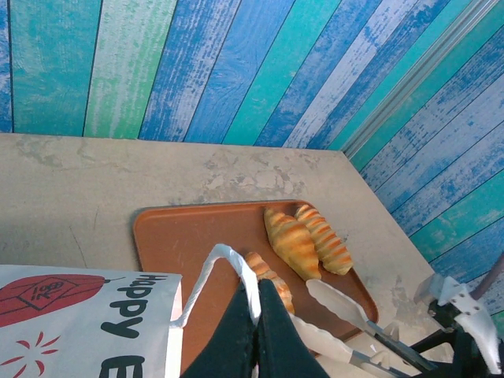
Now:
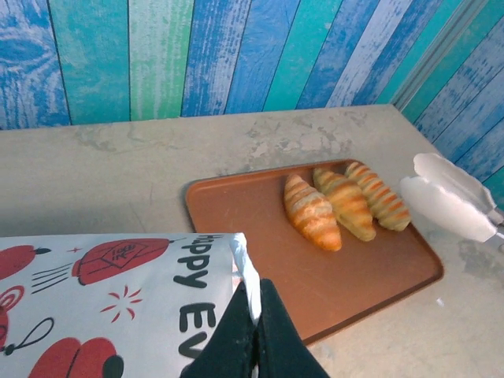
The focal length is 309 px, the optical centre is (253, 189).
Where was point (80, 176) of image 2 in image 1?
[16, 190]
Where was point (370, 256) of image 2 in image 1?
[313, 299]
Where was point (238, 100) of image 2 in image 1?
[199, 130]
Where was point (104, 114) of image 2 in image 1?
[54, 125]
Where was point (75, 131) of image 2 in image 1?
[17, 139]
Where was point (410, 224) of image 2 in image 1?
[351, 269]
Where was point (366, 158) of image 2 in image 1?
[316, 201]
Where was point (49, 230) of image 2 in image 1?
out of view
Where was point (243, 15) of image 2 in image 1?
[215, 52]
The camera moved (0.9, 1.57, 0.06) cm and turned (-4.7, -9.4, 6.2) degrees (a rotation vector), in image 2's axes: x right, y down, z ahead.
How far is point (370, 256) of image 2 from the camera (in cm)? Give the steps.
In image 1: (313, 299)
Lens distortion: small
With the camera's turn undone = (313, 299) rotated by (4.7, 9.4, -6.2) degrees = (376, 266)
Shift in y = 266 − 256 = 10 px
Pixels from centre = 266 − 189 = 77 px
Depth = (focal length × move down − pixels from centre × move ahead) / shift = (309 × 1.57 − 77 × 0.06) / 10 = (485.13 − 4.62) / 10 = 480.51 / 10 = 48.1 cm
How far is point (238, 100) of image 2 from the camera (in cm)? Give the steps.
In image 1: (199, 130)
Lens distortion: small
With the camera's turn undone = (199, 130) rotated by (4.7, 9.4, -6.2) degrees = (242, 108)
Shift in y = 108 − 100 = 8 px, too small to triangulate
Depth ≈ 63.8 cm
